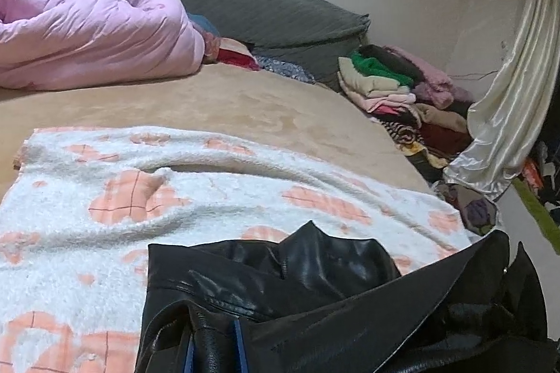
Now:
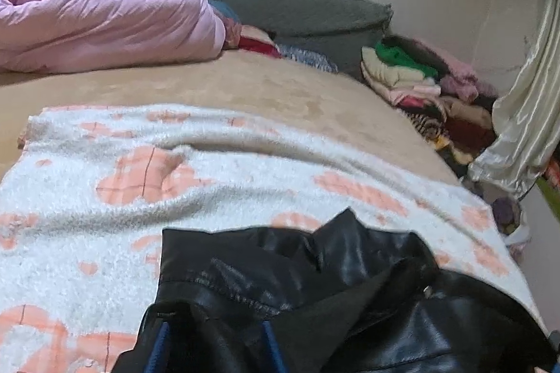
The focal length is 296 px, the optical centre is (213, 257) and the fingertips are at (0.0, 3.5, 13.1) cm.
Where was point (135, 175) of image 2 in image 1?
[122, 197]
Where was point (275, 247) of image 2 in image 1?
[244, 258]
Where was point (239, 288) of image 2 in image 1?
[212, 292]
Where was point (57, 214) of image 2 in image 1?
[58, 233]
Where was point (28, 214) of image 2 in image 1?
[31, 233]
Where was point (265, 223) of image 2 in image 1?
[236, 237]
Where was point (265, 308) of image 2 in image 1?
[233, 308]
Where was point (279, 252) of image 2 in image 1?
[247, 262]
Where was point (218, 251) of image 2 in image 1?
[194, 263]
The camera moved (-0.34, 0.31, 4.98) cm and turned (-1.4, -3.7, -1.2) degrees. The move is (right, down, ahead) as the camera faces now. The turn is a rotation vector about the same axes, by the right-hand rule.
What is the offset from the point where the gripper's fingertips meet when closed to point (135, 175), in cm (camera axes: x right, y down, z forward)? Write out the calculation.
Same point in image 1: (122, 197)
Lens distortion: small
With the camera's turn undone = (122, 197) rotated by (1.4, 3.7, 1.2) degrees = (143, 189)
Shift in y = 189 - 175 = 14 px
Pixels from centre = 189 - 257 = -68 px
Depth = (focal length * move down - pixels from centre * move ahead) / shift = (296 * 0.31 - (-68) * 4.98) / 14 = (91.76 - (-338.64)) / 14 = 430.4 / 14 = 30.7 cm
Right of the camera ~ -8.6 cm
Down from the camera ~ -9.0 cm
Offset = (right, down, depth) - fingertips = (-8.6, -9.0, 30.7) - (0.0, 3.5, 13.1) = (-8.6, -12.5, 17.6) cm
If I closed now, would that point be between the fingertips? no
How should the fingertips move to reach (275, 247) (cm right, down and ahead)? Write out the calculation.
Same point in image 1: (244, 258)
Lens distortion: too large to triangulate
Depth by eye ~ 27.0 cm
Right of the camera = (x - centre x) * depth / focal length = (275 - 213) * 27.0 / 296 = 5.7 cm
Down from the camera = (y - centre y) * depth / focal length = (247 - 257) * 27.0 / 296 = -0.9 cm
Offset = (right, down, depth) - fingertips = (5.7, -0.9, 27.0) - (0.0, 3.5, 13.1) = (5.7, -4.4, 13.9) cm
If I closed now, would that point be between the fingertips? no
